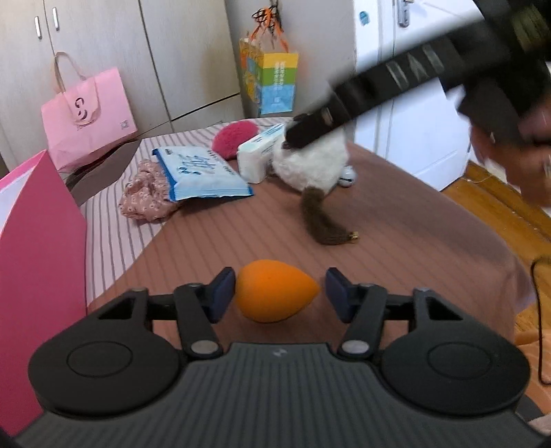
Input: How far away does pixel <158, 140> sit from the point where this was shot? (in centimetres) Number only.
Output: 44.0
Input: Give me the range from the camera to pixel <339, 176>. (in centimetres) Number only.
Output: 24.6
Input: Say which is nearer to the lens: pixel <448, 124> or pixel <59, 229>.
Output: pixel <59, 229>
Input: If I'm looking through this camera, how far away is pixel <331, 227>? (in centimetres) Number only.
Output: 21.1
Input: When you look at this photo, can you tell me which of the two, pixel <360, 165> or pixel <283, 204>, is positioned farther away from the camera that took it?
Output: pixel <360, 165>
